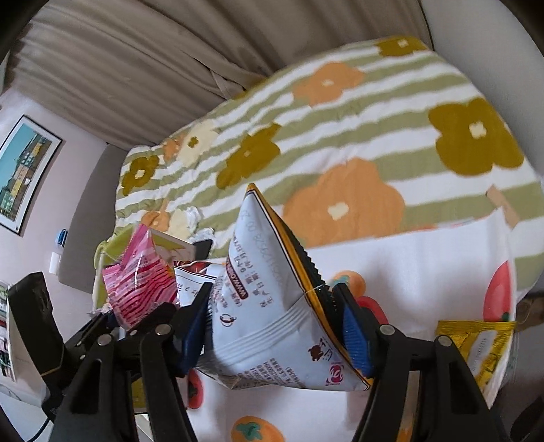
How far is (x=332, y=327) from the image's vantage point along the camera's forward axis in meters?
0.089

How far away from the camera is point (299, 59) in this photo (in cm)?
86.4

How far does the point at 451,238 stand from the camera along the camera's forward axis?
16.5cm

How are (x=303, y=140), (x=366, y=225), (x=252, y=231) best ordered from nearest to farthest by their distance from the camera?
(x=252, y=231)
(x=366, y=225)
(x=303, y=140)

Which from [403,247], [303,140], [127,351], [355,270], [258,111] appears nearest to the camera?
[127,351]

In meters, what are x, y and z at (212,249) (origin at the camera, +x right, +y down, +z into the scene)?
(-0.185, 0.088, 0.641)

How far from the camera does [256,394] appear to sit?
208mm

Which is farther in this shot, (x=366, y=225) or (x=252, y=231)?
(x=366, y=225)

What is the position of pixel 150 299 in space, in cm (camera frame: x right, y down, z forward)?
(-12.2, 7.7, 17.9)

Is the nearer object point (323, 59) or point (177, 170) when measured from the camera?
point (323, 59)

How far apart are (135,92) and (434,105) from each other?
1.538 m

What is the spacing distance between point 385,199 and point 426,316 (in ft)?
0.998

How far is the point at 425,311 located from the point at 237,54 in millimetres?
1210

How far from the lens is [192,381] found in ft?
0.871

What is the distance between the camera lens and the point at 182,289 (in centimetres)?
12.9

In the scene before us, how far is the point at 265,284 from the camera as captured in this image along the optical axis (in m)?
0.090

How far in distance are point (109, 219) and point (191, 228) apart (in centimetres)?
86.7

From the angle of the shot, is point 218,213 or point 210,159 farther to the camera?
point 210,159

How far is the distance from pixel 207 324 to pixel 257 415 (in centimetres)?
22.6

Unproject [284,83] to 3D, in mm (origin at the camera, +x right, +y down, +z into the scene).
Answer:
(52, -597, 784)

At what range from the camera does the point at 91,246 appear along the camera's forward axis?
984 millimetres

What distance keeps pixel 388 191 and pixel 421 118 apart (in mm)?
244

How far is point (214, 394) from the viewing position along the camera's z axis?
23.7cm
